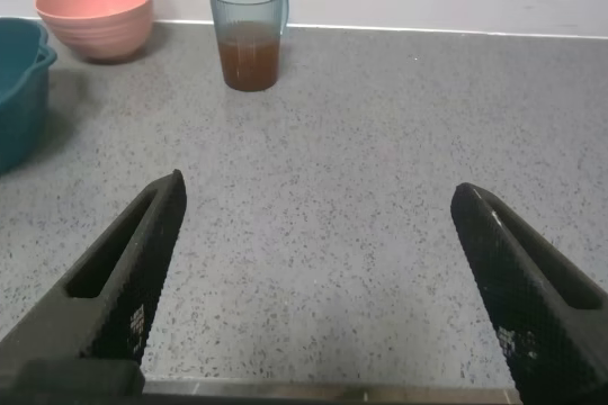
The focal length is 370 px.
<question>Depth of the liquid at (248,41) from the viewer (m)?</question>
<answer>~0.414 m</answer>
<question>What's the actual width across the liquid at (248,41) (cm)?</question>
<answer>~7.1 cm</answer>
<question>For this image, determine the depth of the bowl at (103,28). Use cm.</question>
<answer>~44.9 cm</answer>
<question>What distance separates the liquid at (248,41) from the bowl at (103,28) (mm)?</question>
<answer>~190 mm</answer>
